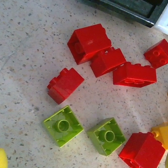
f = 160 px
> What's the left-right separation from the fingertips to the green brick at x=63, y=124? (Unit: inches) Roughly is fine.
It's 1in left.
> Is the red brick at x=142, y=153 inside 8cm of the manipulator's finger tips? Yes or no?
no
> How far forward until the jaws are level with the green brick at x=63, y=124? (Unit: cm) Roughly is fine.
7cm.
